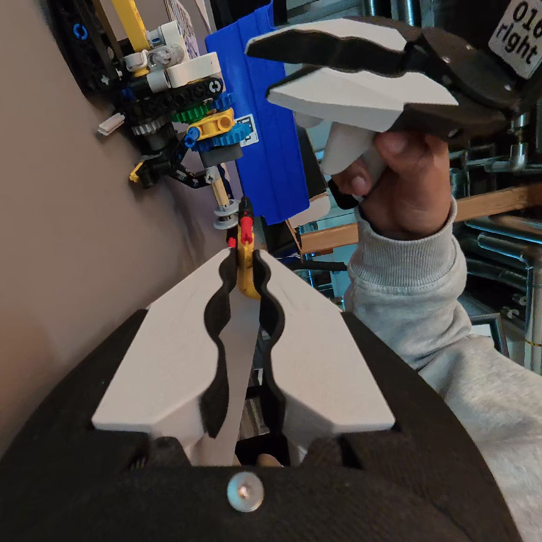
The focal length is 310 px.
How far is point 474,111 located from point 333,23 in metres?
0.089

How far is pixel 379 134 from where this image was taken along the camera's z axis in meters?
0.187

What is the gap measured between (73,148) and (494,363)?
0.415 m

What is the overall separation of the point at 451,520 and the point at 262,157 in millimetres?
494

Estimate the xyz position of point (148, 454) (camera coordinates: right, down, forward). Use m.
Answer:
(-0.025, 0.036, 0.058)

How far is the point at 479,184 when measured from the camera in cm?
389.3

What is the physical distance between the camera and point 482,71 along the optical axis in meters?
0.196

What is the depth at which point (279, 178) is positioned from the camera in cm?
49.9

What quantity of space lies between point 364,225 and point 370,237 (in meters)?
0.012

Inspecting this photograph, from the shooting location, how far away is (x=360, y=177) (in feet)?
0.732

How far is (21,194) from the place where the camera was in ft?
0.284

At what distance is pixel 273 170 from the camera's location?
0.496 metres

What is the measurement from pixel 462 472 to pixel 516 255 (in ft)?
10.720

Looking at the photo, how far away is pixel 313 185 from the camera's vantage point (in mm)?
546

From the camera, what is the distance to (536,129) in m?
2.547

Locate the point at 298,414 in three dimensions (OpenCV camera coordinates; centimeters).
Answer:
(0.6, 3.2, 6.8)

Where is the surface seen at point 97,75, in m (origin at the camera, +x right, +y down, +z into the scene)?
(-0.072, -0.080, 0.124)

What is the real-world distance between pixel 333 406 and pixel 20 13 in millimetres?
157
